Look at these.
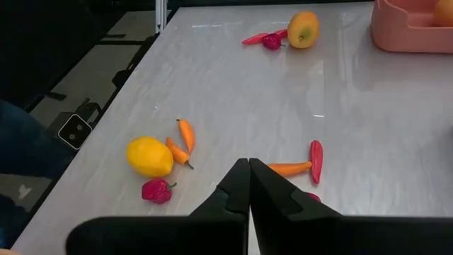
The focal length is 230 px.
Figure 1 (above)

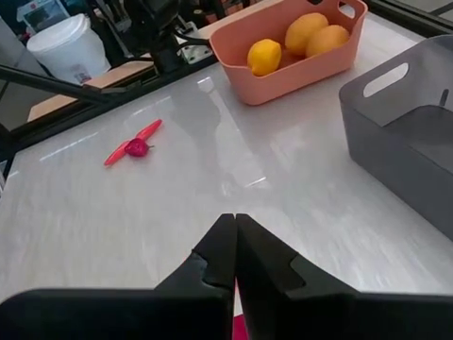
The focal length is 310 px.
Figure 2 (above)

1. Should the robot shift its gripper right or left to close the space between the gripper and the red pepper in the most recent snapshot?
left
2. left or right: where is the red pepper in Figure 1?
right
